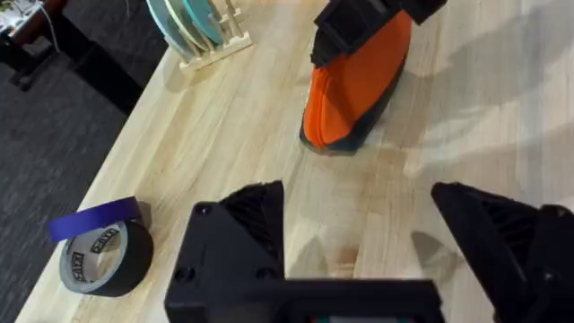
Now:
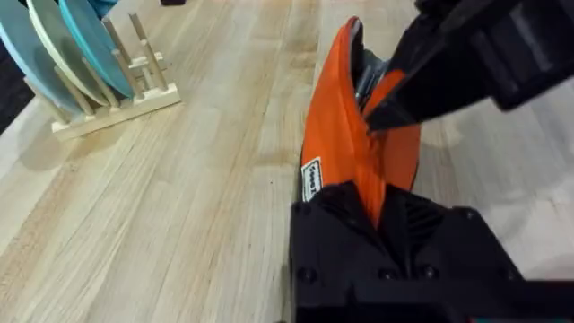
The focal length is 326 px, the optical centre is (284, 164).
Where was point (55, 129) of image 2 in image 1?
[181, 67]
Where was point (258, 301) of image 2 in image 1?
[287, 161]
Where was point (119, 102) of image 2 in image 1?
[215, 48]
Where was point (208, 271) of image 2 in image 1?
[262, 145]
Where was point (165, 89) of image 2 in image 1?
[242, 36]
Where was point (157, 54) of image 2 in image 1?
[237, 9]
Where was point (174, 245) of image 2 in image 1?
[245, 132]
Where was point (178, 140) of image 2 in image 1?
[249, 71]
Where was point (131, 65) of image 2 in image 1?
[221, 20]
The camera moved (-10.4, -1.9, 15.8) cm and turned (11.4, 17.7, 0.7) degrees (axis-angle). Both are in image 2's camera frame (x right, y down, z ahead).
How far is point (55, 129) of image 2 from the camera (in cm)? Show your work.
In image 1: (181, 67)
Lens distortion: small
Corrected for the turn = (181, 67) rotated by (-11.4, -17.7, -0.7) degrees = (60, 127)
Shift in x = 60 - 55 = 5 px, too small to triangulate
Estimated depth ≈ 32.2 cm
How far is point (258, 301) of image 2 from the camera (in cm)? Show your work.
In image 1: (287, 161)
Lens distortion: small
Corrected for the turn = (287, 161) rotated by (-11.4, -17.7, -0.7) degrees = (182, 229)
Shift in x = 182 - 258 = -76 px
Pixels from centre = 182 - 284 = -102 px
Depth = (focal length × move right - pixels from centre × move ahead) / shift = (326 × (-10.4) - (-102) × 15.8) / (-76) = (-3390.4 - (-1611.6)) / (-76) = -1778.8 / (-76) = 23.4 cm
